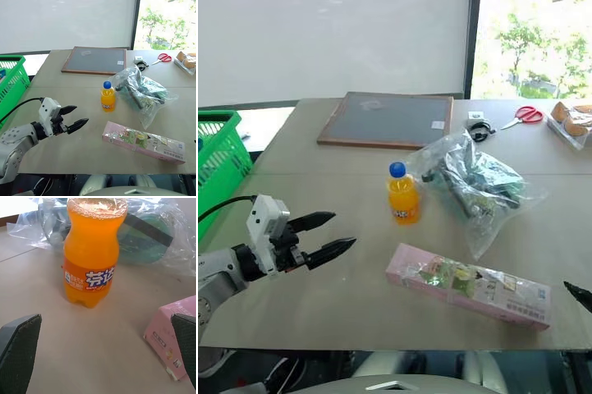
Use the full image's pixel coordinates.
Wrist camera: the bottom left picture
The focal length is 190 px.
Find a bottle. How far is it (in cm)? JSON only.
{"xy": [92, 253], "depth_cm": 17.9}
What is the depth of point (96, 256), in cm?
18.0
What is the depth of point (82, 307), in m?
0.217
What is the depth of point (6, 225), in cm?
31.6
